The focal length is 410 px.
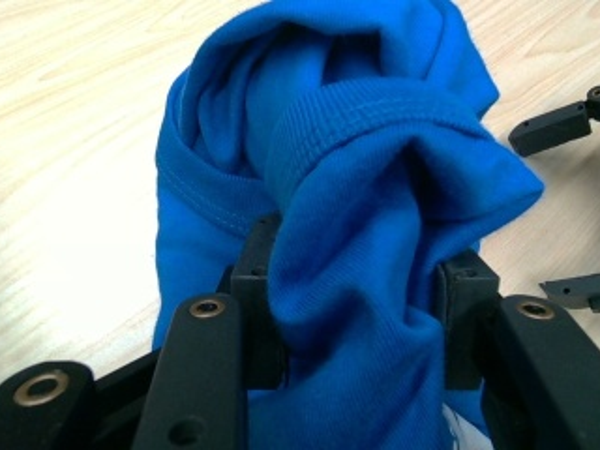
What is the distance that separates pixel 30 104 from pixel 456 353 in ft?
0.862

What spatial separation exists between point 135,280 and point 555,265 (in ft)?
0.718

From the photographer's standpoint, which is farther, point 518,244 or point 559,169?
point 559,169

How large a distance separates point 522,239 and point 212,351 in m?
0.212

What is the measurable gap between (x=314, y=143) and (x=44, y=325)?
17.4cm

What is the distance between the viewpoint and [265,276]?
0.078 metres

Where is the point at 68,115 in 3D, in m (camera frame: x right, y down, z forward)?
(-0.133, -0.063, 0.237)

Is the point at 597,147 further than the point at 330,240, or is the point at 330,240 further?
the point at 597,147

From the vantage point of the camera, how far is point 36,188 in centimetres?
21.4

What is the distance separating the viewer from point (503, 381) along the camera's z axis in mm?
70

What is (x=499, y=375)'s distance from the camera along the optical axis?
0.071 metres

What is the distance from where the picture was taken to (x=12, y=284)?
191 mm

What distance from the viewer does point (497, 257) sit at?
0.709ft

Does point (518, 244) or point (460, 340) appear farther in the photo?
point (518, 244)

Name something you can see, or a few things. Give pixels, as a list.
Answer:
- blue garment (357, 141)

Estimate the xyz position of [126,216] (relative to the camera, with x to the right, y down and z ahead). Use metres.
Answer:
(-0.089, -0.004, 0.211)

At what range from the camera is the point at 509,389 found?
0.222 ft

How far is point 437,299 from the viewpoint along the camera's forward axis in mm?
83
